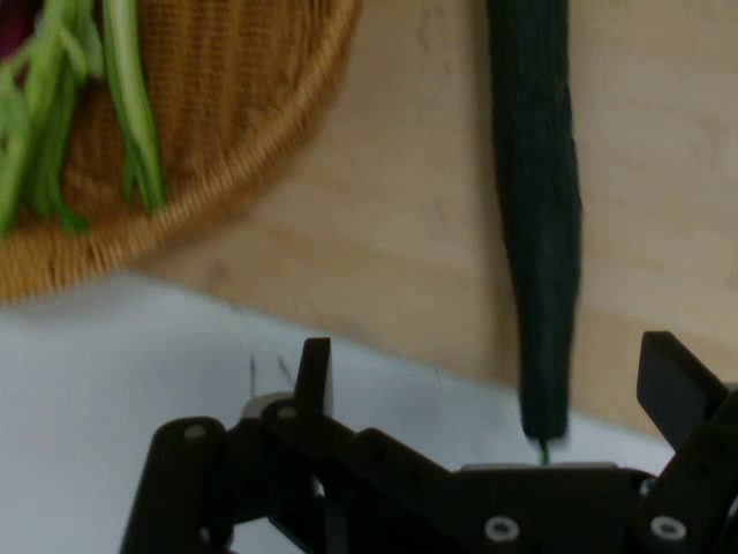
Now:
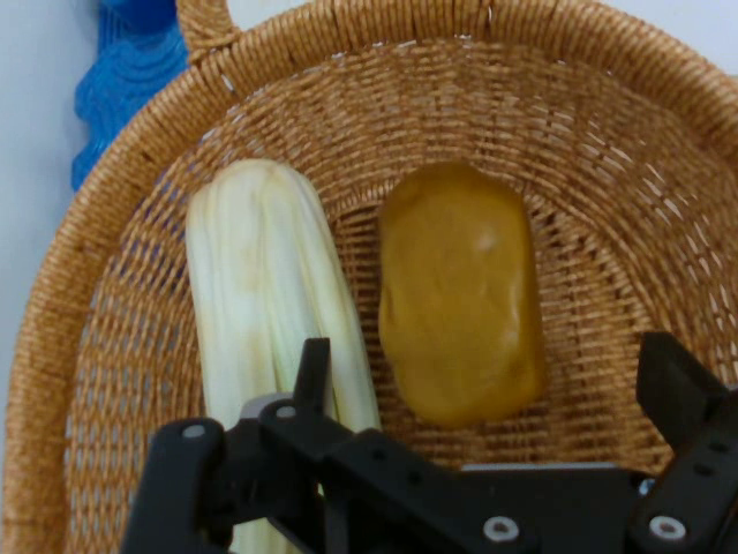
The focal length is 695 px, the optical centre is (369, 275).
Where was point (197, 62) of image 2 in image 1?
out of view
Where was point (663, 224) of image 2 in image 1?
out of view
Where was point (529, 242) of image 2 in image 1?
out of view
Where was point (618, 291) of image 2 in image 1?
out of view
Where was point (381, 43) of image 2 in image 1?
out of view
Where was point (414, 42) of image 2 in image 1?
out of view
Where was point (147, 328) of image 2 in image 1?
out of view
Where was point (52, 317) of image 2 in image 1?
out of view
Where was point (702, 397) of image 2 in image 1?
on the gripper
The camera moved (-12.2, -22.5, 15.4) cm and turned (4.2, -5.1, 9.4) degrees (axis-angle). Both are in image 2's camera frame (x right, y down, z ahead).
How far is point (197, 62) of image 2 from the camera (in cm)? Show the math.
Same point in image 1: out of view, so can't triangulate
Depth ~ 25.2 cm
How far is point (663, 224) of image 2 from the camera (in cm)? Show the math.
Same point in image 1: out of view, so can't triangulate
Depth ~ 25.0 cm
